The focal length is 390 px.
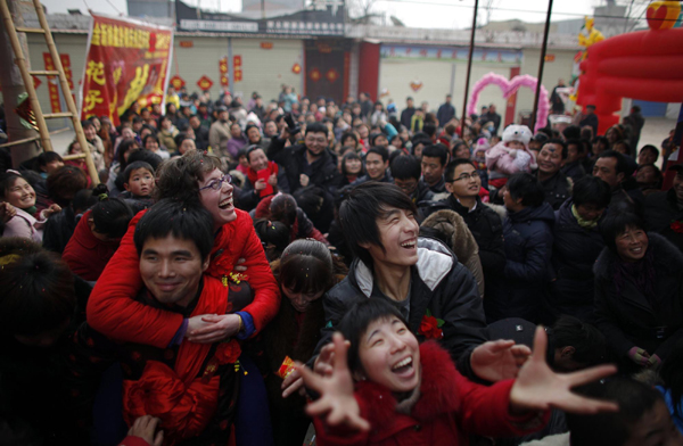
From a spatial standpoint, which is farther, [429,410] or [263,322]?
[263,322]

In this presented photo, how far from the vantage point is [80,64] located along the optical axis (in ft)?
49.2

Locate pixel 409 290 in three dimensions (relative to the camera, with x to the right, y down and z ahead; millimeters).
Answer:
(282, 282, 1627)

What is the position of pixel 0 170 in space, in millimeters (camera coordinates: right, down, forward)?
(-3775, -586, 4324)

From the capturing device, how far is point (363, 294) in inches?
62.5

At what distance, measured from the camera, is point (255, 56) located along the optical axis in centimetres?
1767

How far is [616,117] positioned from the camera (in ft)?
31.5

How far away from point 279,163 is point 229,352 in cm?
362

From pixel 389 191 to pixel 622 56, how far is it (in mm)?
7544

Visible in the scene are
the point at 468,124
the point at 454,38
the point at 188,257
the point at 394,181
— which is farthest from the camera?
the point at 454,38

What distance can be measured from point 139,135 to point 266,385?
6.53 metres

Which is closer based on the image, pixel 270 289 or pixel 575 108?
pixel 270 289

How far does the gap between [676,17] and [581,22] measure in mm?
28678

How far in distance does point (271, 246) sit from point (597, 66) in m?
8.99

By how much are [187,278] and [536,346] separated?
3.89ft

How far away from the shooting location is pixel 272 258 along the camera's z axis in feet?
8.62

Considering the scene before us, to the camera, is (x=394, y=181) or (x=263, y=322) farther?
(x=394, y=181)

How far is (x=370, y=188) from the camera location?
164 cm

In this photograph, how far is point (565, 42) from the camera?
19.3 m

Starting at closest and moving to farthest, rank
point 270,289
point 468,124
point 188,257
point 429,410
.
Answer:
point 429,410 → point 188,257 → point 270,289 → point 468,124

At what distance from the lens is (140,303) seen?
1470mm

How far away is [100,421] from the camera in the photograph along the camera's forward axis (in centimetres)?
159

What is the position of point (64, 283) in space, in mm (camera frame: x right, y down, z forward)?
(-1127, 248, 1588)
